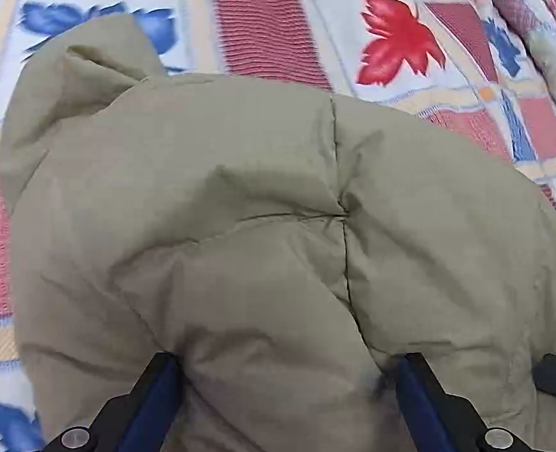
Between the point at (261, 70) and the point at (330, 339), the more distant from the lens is the point at (261, 70).
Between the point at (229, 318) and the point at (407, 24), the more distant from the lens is the point at (407, 24).
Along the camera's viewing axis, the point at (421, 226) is 121 mm out.
